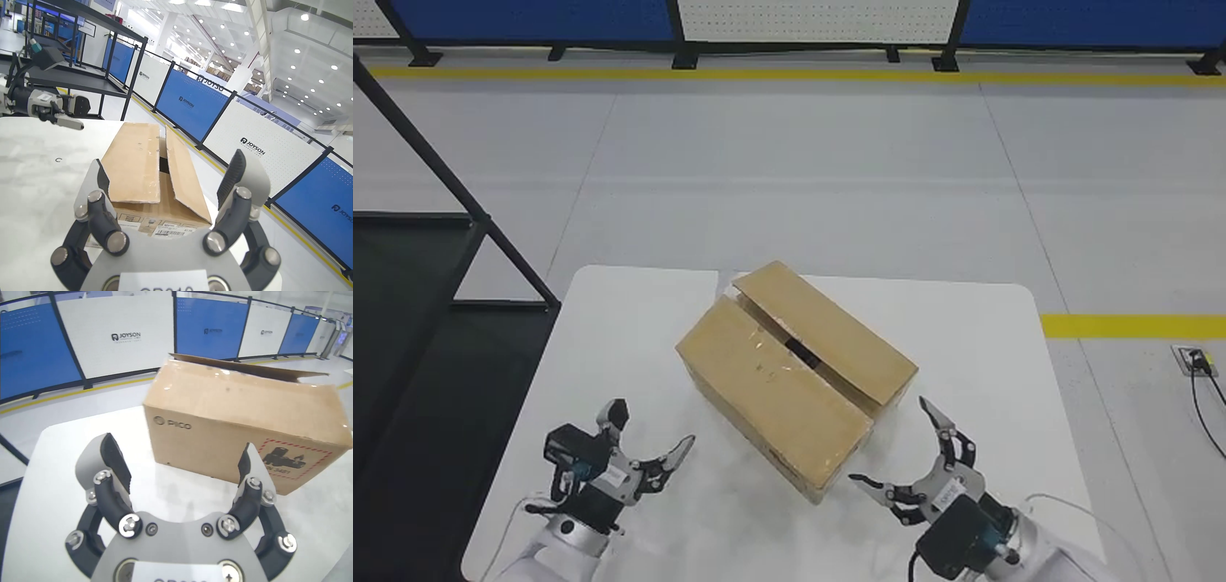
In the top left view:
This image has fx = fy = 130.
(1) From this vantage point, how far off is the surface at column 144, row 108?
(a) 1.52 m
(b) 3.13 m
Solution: b
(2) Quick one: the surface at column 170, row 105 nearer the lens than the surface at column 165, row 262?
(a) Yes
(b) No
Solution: b
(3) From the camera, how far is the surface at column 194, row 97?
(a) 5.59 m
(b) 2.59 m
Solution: b
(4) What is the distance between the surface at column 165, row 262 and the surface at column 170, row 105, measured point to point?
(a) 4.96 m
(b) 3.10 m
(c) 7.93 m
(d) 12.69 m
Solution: b
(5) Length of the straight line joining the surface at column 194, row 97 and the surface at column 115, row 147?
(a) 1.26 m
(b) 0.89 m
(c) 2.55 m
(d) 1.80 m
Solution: c
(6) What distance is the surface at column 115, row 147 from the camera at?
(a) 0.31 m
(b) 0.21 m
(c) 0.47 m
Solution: a
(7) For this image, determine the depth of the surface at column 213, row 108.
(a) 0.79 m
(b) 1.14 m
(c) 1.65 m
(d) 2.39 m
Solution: d
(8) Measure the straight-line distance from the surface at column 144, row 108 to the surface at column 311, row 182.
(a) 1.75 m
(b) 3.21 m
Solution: b
